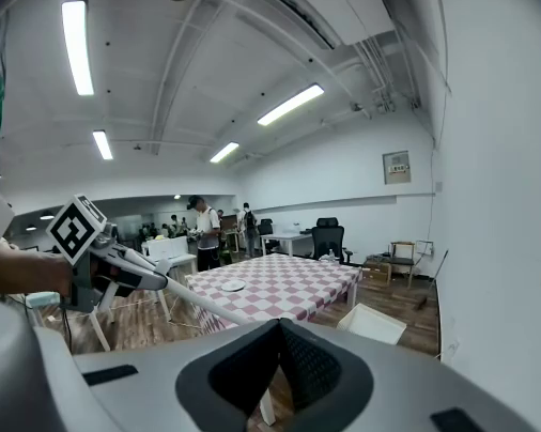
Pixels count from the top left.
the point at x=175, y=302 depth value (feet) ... 6.9
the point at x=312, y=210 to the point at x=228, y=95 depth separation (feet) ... 3.7
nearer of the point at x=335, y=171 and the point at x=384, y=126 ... point at x=384, y=126
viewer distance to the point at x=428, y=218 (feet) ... 6.3
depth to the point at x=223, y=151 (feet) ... 11.6
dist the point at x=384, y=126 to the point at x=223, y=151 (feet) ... 10.6
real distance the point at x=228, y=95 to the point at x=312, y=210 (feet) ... 9.4
